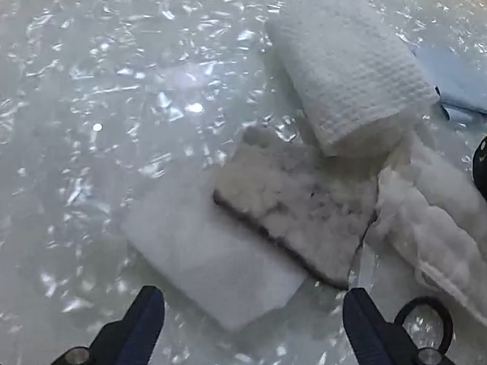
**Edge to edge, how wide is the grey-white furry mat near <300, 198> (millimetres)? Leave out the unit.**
96

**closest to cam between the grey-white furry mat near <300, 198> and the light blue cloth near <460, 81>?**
grey-white furry mat

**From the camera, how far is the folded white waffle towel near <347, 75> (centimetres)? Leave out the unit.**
19.1

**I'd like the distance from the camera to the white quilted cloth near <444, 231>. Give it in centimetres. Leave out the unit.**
17.9

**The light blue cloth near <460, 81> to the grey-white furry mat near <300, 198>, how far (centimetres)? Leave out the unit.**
23.0

